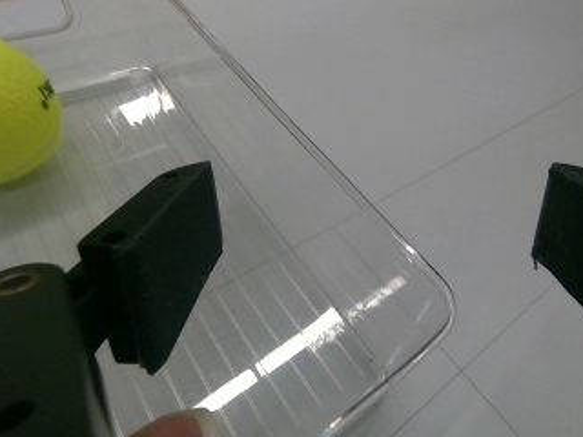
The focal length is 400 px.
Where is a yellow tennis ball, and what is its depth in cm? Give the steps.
Position in the image: (4, 113)
Edge pixels: (14, 48), (14, 179)
Size in the image = 179 - 48 = 131 px
True size ≈ 5.6 cm
Distance = focal length * true size / size in the image = 400 * 5.6 / 131 = 17.1 cm
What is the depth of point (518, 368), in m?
0.170
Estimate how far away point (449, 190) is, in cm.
23.0
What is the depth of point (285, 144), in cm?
23.3
